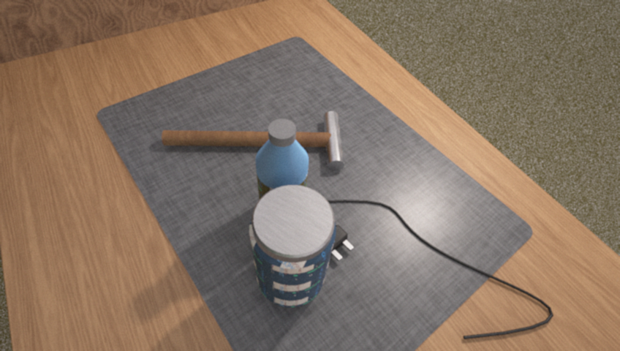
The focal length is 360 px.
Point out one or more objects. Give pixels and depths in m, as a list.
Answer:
- hammer [261, 137]: 0.575 m
- jar [292, 243]: 0.332 m

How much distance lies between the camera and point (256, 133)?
1.896ft

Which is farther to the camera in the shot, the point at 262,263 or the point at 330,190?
the point at 330,190

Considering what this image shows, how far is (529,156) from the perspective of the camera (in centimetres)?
179.9

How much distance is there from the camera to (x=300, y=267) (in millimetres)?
339

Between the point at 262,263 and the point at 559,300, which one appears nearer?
the point at 262,263

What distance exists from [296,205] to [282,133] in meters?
0.079

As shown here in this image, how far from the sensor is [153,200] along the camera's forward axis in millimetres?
521

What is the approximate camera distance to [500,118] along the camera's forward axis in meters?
1.954

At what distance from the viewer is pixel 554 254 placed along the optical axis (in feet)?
1.680

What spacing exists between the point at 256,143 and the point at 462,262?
0.353m

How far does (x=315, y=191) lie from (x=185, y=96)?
1.332 ft

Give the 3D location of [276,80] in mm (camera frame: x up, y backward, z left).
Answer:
(187, -699, 65)

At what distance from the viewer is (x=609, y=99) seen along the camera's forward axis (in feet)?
6.927

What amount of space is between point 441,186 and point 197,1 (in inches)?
25.66

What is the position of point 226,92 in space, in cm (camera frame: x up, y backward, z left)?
(15.6, -66.9, 15.7)

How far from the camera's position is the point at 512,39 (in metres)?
2.436

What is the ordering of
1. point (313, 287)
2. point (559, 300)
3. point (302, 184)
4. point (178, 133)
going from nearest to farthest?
point (313, 287) < point (302, 184) < point (559, 300) < point (178, 133)
